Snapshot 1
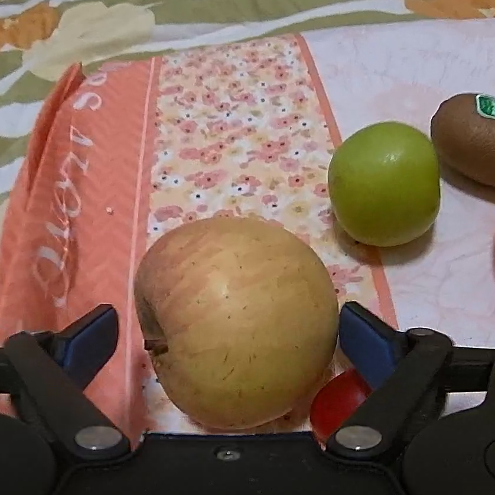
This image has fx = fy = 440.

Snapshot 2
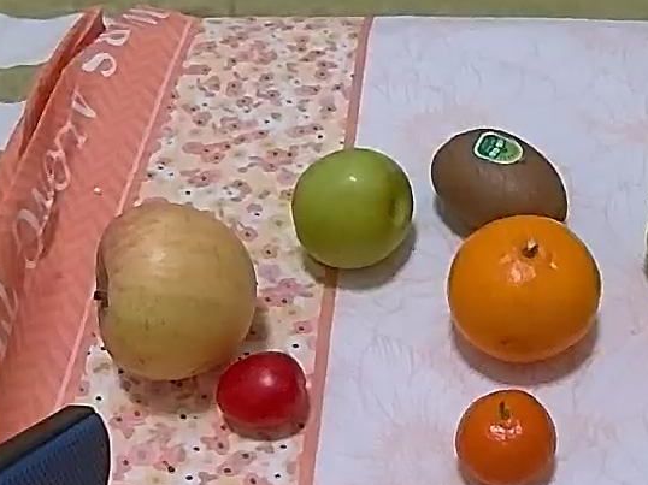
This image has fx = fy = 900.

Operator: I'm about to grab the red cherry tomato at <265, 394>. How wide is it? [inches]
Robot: 1.5 in
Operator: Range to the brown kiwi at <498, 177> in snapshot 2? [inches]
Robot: 15.6 in
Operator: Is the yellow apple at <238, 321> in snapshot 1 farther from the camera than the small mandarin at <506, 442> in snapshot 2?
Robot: No
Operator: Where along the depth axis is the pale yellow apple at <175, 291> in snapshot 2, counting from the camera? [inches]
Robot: 13.0 in
